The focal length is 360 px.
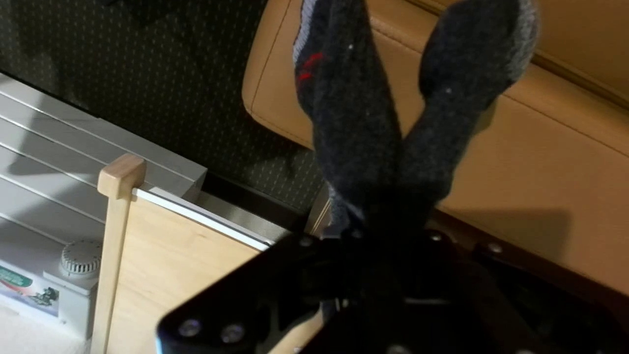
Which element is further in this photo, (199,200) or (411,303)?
(199,200)

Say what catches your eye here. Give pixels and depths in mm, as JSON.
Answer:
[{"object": "tan leather couch", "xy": [560, 177], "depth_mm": 265}]

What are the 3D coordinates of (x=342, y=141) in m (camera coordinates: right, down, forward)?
(0.010, -0.014, 0.134)

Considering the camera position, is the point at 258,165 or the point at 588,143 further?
the point at 258,165

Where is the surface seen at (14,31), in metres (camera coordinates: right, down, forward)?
(-0.889, -0.434, 1.065)

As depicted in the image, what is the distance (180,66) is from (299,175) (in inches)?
18.51

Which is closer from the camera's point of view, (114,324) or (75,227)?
(114,324)

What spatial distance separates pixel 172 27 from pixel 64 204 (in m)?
0.544

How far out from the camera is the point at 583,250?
0.287 meters

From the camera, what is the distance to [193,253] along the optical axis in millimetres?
354

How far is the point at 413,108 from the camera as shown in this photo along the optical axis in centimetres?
25.1

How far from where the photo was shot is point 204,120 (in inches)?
43.94

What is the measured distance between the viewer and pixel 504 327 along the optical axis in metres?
0.077

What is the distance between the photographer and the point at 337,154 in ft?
0.442

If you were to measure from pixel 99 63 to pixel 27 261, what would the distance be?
70.0cm

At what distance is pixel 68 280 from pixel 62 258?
0.123ft

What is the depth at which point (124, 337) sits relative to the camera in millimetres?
448

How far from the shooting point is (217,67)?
1.015m
